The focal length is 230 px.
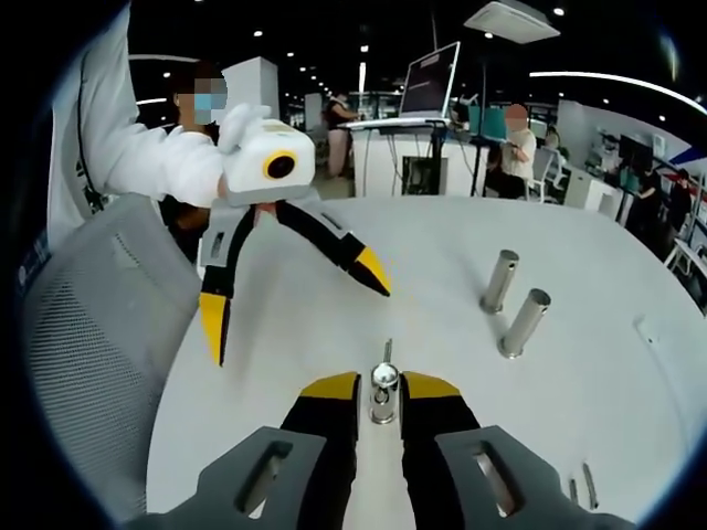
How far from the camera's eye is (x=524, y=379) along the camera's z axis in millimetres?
148

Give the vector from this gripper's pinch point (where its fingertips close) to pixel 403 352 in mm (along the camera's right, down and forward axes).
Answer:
(26, 5, 56)

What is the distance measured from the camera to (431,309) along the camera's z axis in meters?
0.220

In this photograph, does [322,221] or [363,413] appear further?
[322,221]

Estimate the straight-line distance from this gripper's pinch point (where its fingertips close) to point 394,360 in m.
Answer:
0.055

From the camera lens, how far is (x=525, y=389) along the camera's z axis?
140mm

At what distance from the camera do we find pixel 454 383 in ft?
0.509

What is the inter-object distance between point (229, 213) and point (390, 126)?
458mm

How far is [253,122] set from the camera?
141 millimetres

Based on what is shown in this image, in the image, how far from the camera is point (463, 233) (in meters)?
0.349

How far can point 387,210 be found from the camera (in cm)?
42.4

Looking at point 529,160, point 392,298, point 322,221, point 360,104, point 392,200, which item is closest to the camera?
point 322,221

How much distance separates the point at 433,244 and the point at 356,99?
16.289ft

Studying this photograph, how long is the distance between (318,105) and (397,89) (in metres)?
1.648

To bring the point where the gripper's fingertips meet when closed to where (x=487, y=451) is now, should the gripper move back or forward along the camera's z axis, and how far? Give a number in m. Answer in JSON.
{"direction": "back", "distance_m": 0.082}

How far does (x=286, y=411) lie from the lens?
0.456ft

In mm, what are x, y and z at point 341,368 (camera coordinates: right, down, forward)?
(-20, 76, 172)

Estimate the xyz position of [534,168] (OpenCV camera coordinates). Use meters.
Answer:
(1.527, -0.940, 1.602)

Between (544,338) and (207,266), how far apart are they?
0.980ft

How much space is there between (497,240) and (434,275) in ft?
0.512

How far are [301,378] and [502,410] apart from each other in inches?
6.12

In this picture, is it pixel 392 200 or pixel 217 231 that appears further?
pixel 392 200

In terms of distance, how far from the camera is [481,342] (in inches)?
7.23

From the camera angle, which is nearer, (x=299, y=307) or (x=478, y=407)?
(x=478, y=407)

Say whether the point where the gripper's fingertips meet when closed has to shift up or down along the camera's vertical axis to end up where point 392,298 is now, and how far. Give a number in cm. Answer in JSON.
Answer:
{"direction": "up", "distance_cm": 3.4}

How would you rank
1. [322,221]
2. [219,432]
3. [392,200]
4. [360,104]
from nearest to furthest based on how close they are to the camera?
[219,432]
[322,221]
[392,200]
[360,104]

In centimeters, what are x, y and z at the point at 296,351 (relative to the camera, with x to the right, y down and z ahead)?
(-6.0, 6.8, 18.4)
